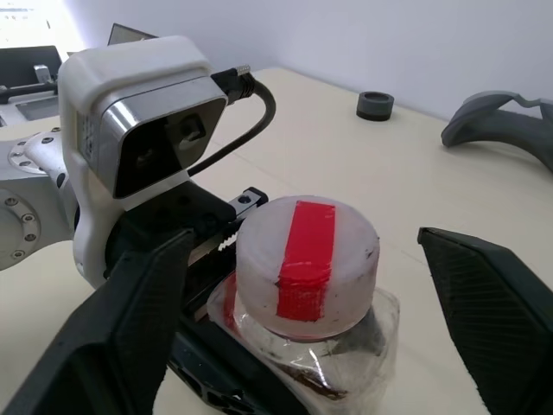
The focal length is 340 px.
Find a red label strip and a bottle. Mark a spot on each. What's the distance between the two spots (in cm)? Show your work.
Red label strip: pixel (306, 268), depth ≈ 8.9 cm
Bottle: pixel (300, 303), depth ≈ 8.8 cm
Offset across the image ≈ 0.9 cm
Depth offset = 8.9 − 8.8 = 0.1 cm
Total distance = √(offset across the image² + depth offset²) = √(0.9² + 0.1²) = 0.9 cm
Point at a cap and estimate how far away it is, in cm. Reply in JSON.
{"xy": [308, 250], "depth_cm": 9.2}
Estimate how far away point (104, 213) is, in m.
0.135
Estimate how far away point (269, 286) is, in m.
0.090
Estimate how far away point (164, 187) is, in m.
0.151
